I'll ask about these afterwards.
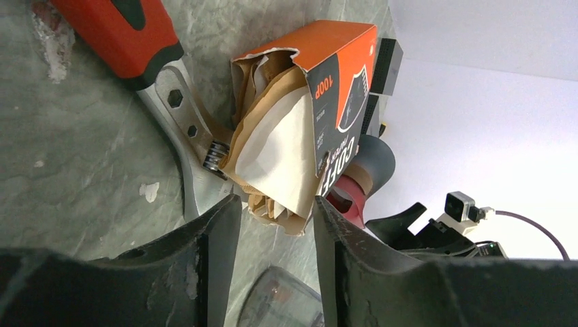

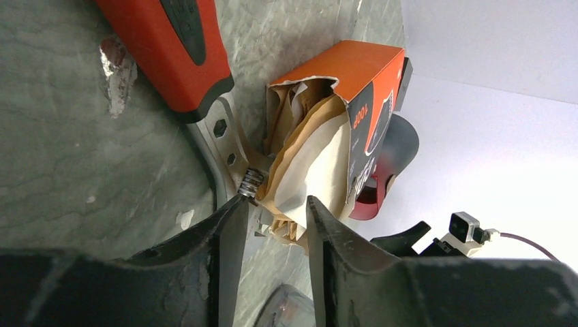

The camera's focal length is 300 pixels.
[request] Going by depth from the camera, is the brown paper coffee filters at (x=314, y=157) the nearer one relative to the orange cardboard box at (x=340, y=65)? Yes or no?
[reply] Yes
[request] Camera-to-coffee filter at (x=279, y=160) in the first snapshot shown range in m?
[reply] 0.167
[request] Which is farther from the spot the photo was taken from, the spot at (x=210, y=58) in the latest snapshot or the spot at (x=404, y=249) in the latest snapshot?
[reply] spot at (x=404, y=249) in the latest snapshot
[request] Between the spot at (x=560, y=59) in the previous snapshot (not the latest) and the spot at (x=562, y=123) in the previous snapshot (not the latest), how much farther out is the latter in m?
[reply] 0.108
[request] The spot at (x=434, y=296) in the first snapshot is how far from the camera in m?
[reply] 0.037
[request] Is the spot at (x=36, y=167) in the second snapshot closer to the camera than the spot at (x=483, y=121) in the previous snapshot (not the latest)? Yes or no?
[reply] Yes
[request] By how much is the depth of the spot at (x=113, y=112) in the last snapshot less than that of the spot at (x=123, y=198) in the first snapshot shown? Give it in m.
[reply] 0.040
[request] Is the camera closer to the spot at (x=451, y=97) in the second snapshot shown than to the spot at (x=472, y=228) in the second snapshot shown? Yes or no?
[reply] No
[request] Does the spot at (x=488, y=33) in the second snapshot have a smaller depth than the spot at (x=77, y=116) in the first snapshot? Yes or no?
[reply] No
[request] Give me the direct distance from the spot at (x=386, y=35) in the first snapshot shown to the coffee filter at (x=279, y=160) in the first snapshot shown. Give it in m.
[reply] 0.508
